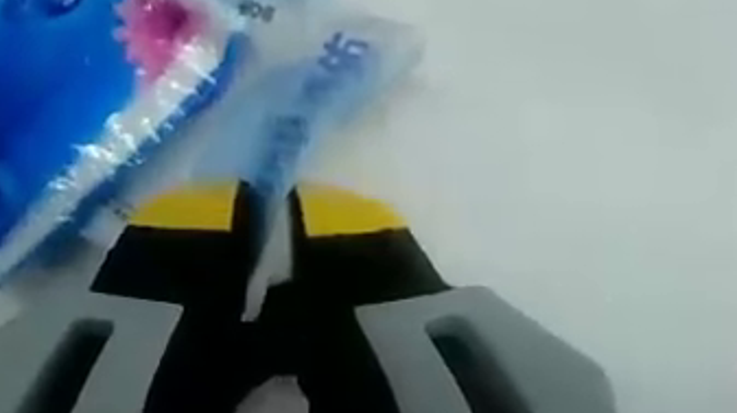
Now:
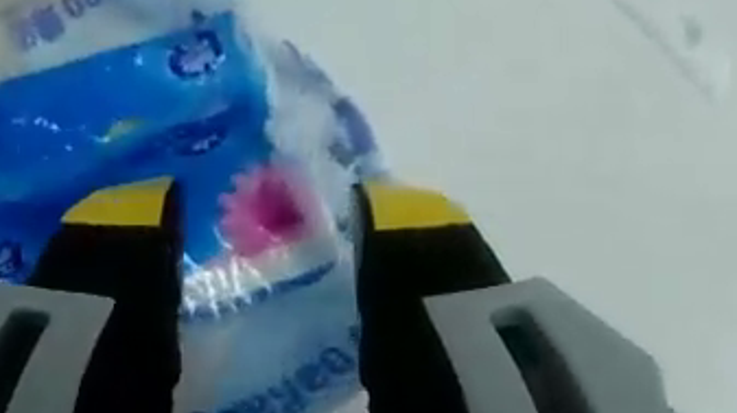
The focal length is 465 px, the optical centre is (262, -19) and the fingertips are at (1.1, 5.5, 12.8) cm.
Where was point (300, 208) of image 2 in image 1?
[187, 5]
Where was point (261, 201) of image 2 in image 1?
[149, 17]
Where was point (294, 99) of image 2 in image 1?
out of view
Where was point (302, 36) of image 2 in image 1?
out of view
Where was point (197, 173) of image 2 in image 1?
[83, 22]
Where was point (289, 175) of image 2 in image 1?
out of view
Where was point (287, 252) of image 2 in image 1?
[194, 49]
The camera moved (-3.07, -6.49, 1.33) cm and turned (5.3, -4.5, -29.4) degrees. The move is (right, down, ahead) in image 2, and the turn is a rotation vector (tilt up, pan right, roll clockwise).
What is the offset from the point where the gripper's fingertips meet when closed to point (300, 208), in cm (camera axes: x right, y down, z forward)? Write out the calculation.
Same point in image 1: (187, 5)
Lens distortion: too large to triangulate
Depth ≈ 14.0 cm
Right of the camera ≈ 1.3 cm
Down from the camera ≈ 7.5 cm
From the fingertips = (right, down, depth) − fingertips = (1.3, 7.5, 14.0) − (1.1, 5.5, 12.8) = (0.2, 2.0, 1.2) cm
Between the fingers? no
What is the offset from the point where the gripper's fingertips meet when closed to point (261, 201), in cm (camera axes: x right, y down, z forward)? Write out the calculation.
Same point in image 1: (149, 17)
Lens distortion: too large to triangulate
Depth ≈ 14.0 cm
Right of the camera ≈ -0.1 cm
Down from the camera ≈ 7.2 cm
From the fingertips = (right, down, depth) − fingertips = (-0.1, 7.2, 14.0) − (1.1, 5.5, 12.8) = (-1.2, 1.7, 1.2) cm
Between the fingers? maybe
